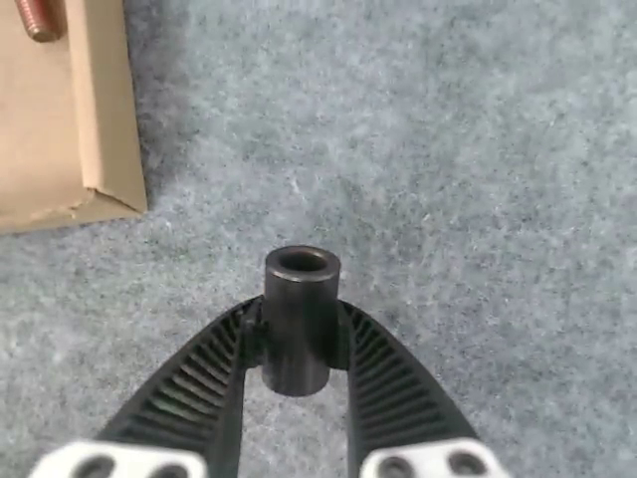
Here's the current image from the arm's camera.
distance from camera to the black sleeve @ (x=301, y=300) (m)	0.11
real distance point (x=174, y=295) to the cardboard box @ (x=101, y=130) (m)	0.06
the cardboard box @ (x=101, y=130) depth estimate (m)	0.13
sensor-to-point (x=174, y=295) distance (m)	0.16
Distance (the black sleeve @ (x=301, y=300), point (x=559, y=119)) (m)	0.12
